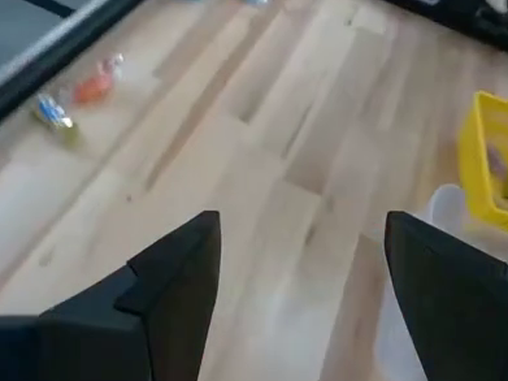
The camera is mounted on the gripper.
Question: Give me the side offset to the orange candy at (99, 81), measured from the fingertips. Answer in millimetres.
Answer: Estimate: 173 mm to the left.

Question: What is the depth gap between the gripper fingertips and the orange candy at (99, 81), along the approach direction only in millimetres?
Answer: Roughly 301 mm.

